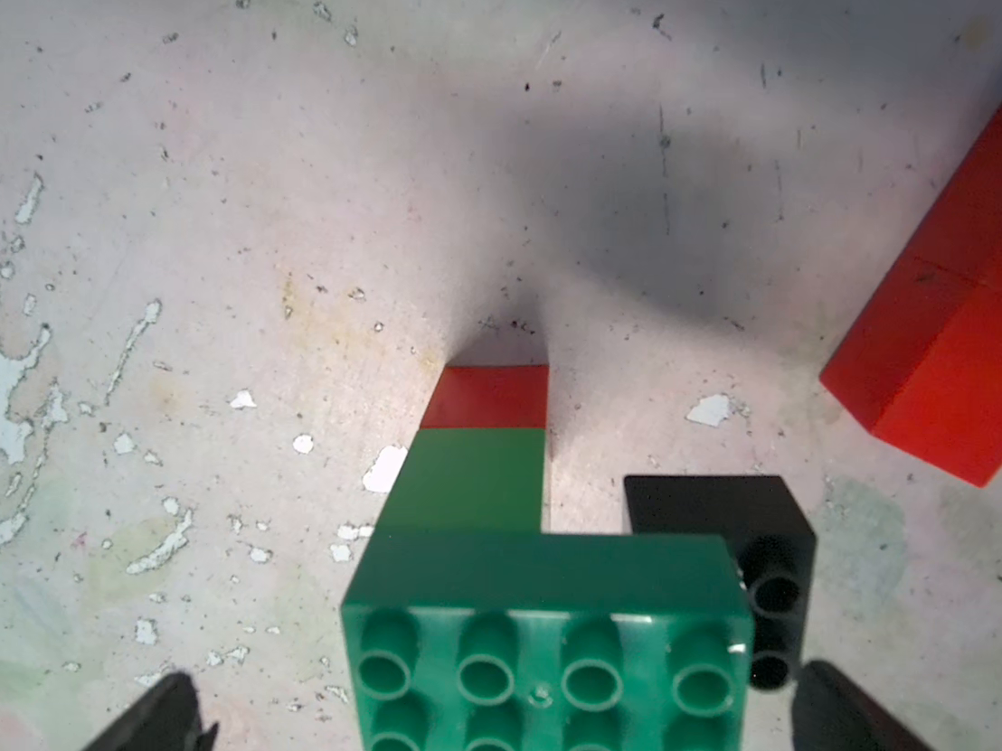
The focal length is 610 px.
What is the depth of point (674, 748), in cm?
8.4
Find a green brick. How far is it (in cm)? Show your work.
Position in the image: (501, 632)
Opposite edges: (348, 655), (747, 665)
Apparent size = sqrt((747 - 348)^2 + (665 - 655)^2) = 399 px
Physical size ≈ 5.4 cm
Distance from the camera = focal length * physical size / apparent size = 610 * 5.4 / 399 = 8.3 cm
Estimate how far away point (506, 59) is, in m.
0.161
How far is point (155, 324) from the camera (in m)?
0.198
